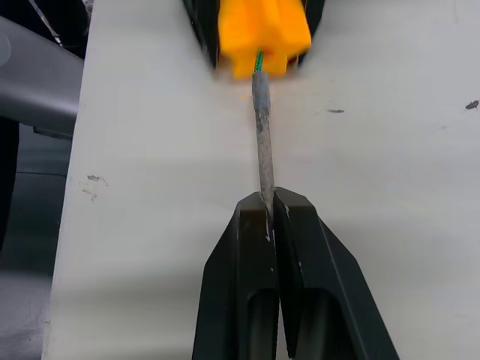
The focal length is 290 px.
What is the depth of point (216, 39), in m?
0.114
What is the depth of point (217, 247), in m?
0.074
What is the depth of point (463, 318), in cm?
9.7
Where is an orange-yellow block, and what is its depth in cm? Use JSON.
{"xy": [272, 26], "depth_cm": 10.1}
